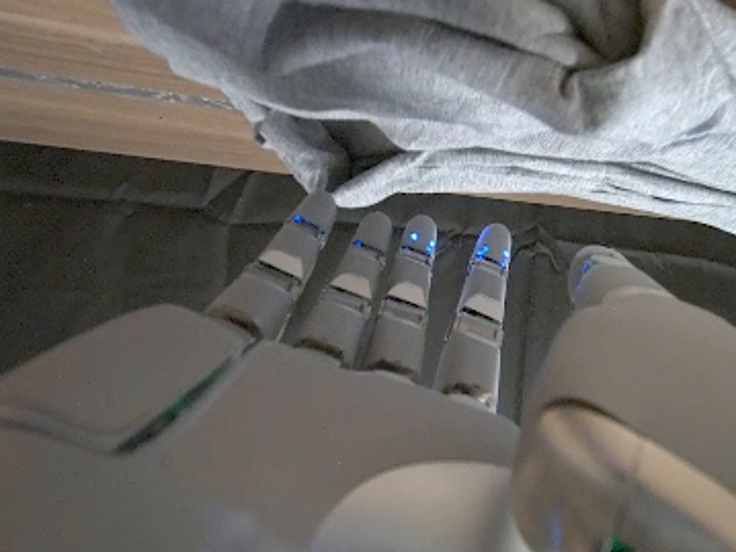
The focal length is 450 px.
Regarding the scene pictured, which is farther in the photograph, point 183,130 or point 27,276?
point 27,276

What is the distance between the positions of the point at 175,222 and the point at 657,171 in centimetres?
48.4

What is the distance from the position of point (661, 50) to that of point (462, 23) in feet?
0.171

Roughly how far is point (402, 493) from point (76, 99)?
355 mm

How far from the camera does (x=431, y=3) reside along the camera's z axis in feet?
0.323

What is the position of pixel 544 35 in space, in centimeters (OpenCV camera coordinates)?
(4.3, -5.4, 10.4)

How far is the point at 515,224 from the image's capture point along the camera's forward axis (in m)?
0.598

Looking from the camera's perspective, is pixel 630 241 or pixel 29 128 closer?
pixel 29 128

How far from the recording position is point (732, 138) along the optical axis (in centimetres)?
17.4

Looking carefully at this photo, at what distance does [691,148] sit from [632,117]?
105mm

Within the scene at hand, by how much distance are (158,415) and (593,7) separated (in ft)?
0.417

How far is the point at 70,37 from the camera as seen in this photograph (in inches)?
8.80

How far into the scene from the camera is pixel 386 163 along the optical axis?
10.08 inches

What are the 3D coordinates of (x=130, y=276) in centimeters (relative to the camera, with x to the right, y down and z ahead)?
(-25.5, -0.1, 54.3)

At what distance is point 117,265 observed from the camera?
542mm

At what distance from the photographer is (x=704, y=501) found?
1.64 inches

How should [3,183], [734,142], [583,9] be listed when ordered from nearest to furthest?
[583,9], [734,142], [3,183]

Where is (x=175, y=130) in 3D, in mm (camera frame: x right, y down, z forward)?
(-150, -109, 387)

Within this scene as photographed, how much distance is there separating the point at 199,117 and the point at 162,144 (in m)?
0.138

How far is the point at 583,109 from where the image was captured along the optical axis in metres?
0.110

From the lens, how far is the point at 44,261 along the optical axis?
21.06 inches

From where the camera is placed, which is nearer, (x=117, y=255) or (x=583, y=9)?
(x=583, y=9)

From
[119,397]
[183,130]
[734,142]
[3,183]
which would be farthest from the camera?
[3,183]
